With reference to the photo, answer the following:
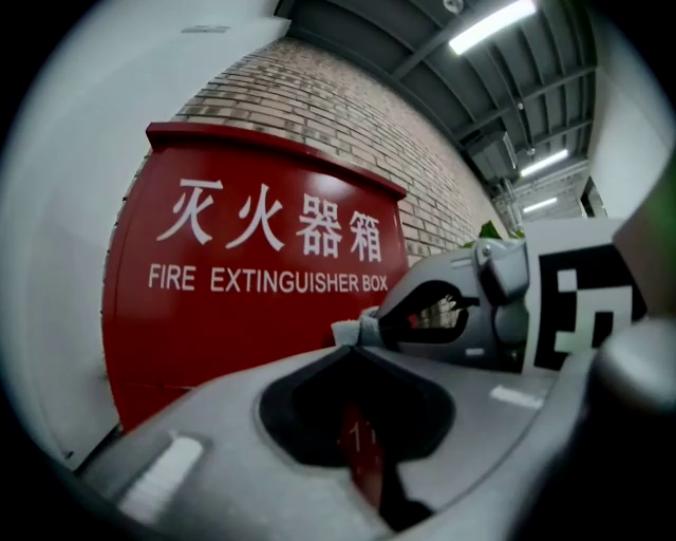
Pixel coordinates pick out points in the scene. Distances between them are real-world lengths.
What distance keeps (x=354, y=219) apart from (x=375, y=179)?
81mm

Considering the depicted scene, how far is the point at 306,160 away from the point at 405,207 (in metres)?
0.548

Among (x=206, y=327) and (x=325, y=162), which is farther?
(x=325, y=162)

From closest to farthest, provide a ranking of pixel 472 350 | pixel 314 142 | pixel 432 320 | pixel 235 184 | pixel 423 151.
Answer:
1. pixel 472 350
2. pixel 235 184
3. pixel 314 142
4. pixel 432 320
5. pixel 423 151

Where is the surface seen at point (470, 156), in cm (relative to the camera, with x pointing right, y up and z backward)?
(212.4, 187.3, -191.9)

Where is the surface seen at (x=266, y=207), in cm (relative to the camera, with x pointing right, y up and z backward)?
(-7.2, 5.7, -13.5)

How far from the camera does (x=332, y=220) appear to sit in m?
0.170

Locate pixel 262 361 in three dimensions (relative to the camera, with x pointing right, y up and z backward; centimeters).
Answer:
(-6.5, -7.6, -11.0)

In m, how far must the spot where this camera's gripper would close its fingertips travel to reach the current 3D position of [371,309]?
0.057

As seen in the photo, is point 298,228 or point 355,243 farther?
point 355,243

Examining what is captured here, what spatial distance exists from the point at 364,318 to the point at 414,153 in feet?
3.632

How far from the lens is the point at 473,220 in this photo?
4.058 feet

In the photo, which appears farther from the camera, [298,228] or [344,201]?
[344,201]

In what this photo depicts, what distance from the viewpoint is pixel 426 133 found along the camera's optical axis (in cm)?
114.6

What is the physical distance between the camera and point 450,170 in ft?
3.929

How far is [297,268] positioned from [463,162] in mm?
3043

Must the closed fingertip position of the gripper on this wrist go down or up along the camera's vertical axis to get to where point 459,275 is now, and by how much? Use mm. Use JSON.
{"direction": "up", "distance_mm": 48}

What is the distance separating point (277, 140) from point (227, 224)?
110mm

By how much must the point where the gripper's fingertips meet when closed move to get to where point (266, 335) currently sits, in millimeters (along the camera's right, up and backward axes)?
(-70, -1, -6)

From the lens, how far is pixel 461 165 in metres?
1.642

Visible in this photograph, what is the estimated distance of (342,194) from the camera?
0.610 feet

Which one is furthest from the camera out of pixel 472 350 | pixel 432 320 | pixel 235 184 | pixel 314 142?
pixel 432 320

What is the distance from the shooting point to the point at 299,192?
15.5 cm

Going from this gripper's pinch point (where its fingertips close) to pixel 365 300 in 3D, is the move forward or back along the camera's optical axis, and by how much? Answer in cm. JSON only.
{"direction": "forward", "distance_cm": 6.4}

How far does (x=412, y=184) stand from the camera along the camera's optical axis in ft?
2.272

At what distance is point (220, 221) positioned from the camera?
0.366 ft

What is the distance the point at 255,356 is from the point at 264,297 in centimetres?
4.9
